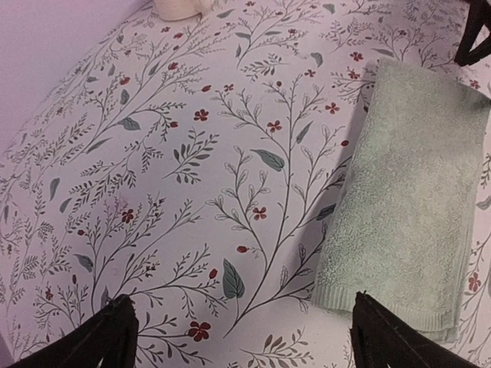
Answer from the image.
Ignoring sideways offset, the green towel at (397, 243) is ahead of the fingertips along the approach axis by 6.2 cm.
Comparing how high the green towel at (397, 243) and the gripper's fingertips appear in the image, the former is higher.
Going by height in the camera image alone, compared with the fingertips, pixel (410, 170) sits higher.
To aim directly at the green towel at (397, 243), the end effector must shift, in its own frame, down.
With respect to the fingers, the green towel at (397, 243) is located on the right.
